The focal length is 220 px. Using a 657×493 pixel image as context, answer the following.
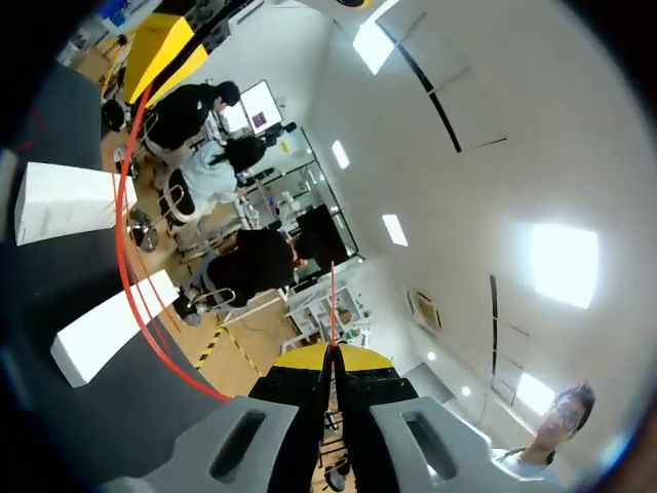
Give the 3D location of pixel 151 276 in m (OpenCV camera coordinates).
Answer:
(-0.319, 0.045, 0.276)

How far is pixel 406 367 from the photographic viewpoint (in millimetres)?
5218

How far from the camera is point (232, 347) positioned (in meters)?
1.816

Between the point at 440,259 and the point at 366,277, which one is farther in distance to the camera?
the point at 366,277

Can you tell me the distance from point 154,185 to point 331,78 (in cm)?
321.9

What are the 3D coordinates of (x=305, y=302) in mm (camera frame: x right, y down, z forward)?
(-626, 1127, 4630)

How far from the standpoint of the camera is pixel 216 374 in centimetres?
134.0

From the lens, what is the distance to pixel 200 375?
389 mm

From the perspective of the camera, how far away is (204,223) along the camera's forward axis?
6.379 ft

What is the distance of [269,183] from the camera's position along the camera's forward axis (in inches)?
211.37

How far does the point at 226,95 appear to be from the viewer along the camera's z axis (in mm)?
1130

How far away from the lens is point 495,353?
2.019m

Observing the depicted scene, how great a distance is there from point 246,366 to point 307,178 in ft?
15.671

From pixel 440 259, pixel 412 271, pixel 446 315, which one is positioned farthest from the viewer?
pixel 412 271

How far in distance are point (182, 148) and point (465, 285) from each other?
3.307 m

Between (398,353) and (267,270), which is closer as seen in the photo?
(267,270)

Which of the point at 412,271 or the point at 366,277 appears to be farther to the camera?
the point at 366,277

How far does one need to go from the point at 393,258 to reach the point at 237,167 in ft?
12.406

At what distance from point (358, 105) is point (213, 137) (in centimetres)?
217.2

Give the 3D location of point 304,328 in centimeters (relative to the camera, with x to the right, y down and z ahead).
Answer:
(-64.7, 168.6, 450.2)

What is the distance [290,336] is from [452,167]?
376.7 centimetres

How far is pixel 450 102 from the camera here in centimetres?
127.4

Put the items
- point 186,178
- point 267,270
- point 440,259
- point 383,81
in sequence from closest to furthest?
point 186,178 < point 267,270 < point 383,81 < point 440,259
